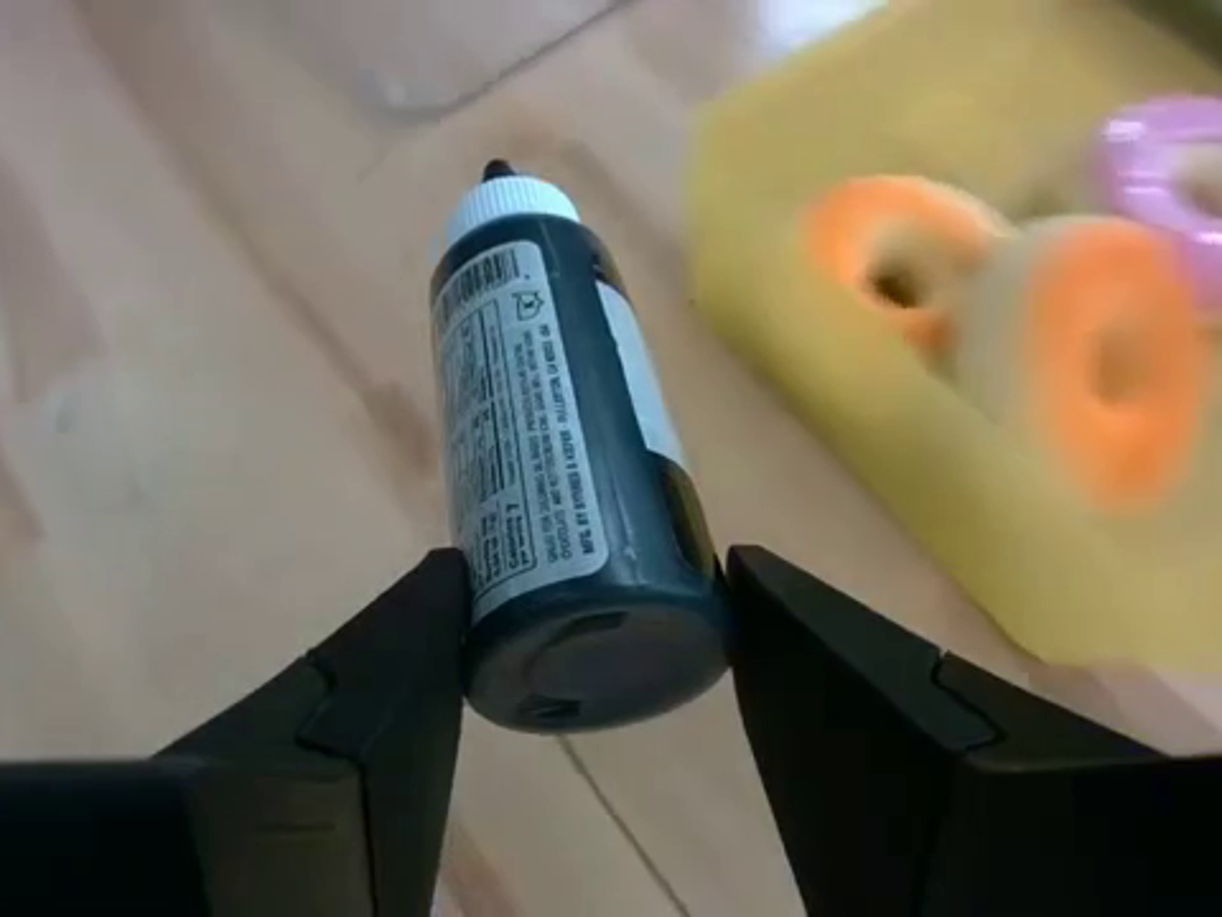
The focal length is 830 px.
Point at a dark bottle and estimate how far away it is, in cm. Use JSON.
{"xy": [553, 485], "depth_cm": 10.4}
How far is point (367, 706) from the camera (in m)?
0.07
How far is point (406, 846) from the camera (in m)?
0.07
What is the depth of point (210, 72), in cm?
31.8
